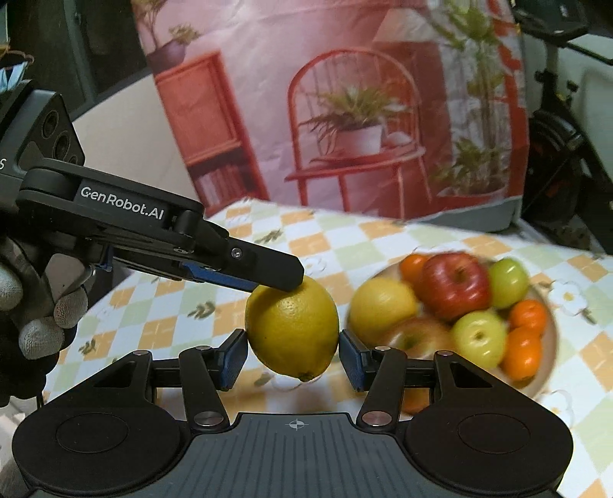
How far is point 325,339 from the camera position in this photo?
5.18 inches

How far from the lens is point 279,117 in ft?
2.406

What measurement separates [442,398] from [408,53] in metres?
0.935

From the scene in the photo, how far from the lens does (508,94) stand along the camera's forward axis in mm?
667

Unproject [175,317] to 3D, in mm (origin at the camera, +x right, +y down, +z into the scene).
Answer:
(-157, 66, 354)

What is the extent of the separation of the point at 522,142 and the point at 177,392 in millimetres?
1284

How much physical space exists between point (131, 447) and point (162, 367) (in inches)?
1.75

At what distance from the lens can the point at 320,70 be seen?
0.661m

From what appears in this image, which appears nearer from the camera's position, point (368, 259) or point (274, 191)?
point (368, 259)

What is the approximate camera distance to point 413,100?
717 mm

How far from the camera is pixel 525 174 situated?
84.5 centimetres

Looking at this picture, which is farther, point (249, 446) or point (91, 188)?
point (91, 188)

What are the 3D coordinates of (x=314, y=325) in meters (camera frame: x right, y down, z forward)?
(0.010, 0.026, 0.129)

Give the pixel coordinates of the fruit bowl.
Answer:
(552,345)

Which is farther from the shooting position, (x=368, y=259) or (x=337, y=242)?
(x=337, y=242)

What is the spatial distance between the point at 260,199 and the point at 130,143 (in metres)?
0.682

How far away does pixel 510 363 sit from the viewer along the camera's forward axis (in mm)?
160

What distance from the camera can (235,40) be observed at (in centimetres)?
59.0
